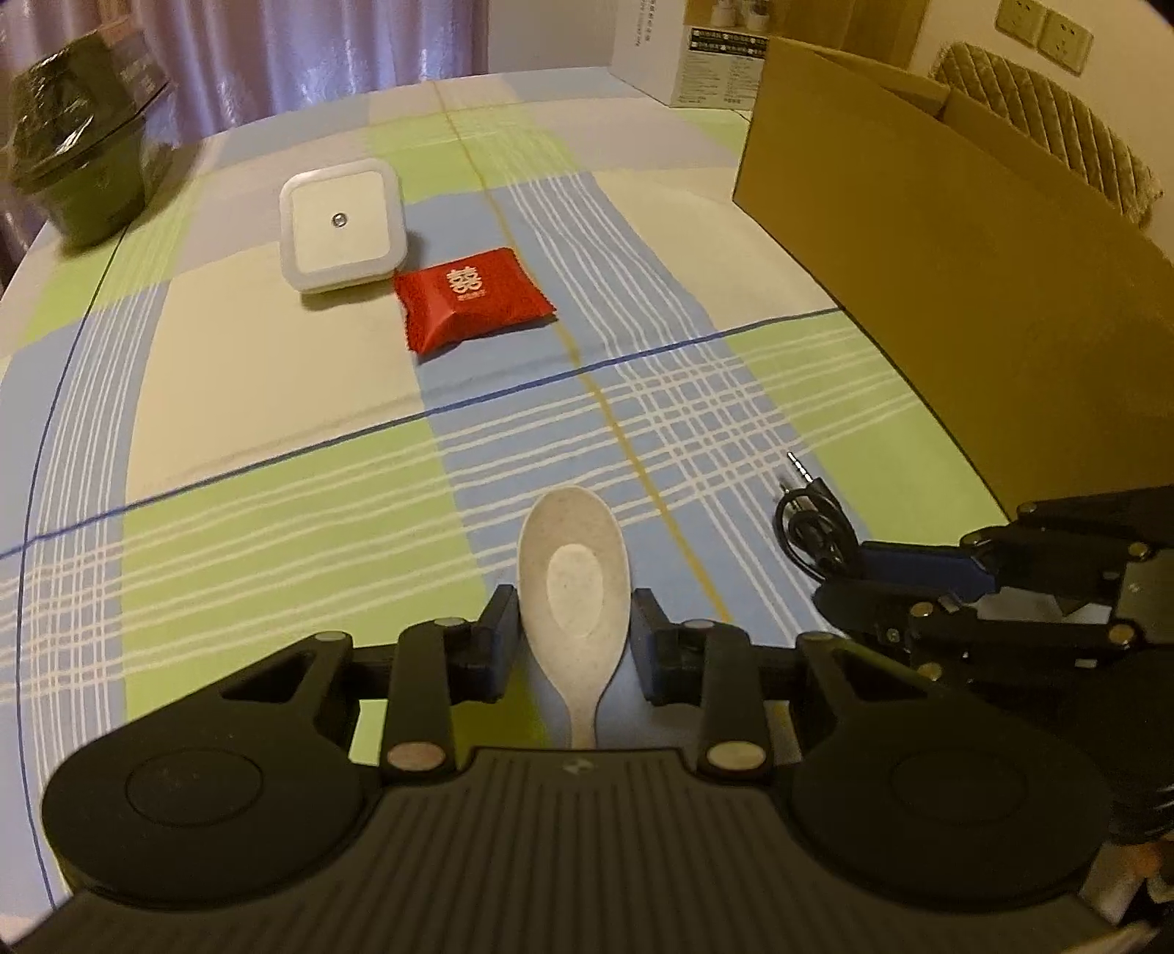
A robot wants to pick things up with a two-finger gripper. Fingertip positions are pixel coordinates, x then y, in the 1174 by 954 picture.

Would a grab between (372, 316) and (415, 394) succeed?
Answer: No

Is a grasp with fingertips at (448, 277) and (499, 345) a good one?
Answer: Yes

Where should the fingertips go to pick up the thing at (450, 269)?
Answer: [[388, 354], [526, 263]]

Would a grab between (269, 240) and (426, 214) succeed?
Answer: Yes

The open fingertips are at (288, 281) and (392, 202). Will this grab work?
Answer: No

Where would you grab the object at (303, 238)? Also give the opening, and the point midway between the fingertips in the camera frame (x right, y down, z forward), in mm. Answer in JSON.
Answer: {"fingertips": [[265, 256], [426, 222]], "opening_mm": 86, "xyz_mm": [-118, -116, 241]}

